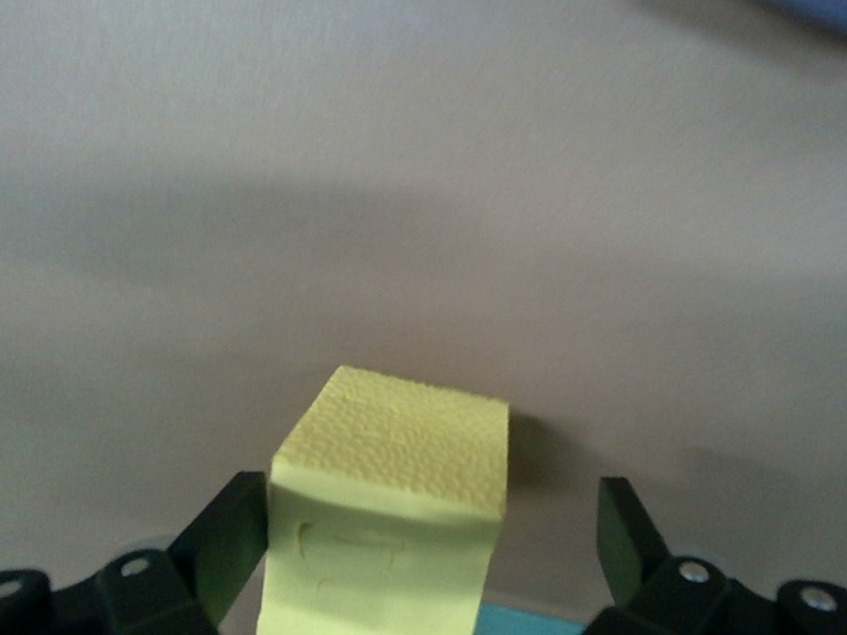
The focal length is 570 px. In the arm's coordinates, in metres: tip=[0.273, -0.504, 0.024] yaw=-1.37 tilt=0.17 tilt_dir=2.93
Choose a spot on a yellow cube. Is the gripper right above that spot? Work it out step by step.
Yellow cube: at (394, 512)
Where the gripper would land: (434, 505)
Gap right in the image ≈ -0.006 m
Gap up in the image ≈ 0.015 m
Image right, in the arm's axes = (cos(yaw), sin(yaw)) = (cos(-1.37), sin(-1.37)) = (0.199, -0.980)
Image up, in the arm's axes = (-sin(yaw), cos(yaw)) = (0.980, 0.199)
Move = gap right × image right + gap up × image up = -0.006 × (0.199, -0.980) + 0.015 × (0.980, 0.199) = (0.014, 0.009) m
New position = tip + move = (0.273, -0.504) + (0.014, 0.009) = (0.287, -0.495) m
Distance to move = √(0.014² + 0.009²) = 0.017 m
Lined up (within 0.02 m)? 0.017 < 0.02, so yes
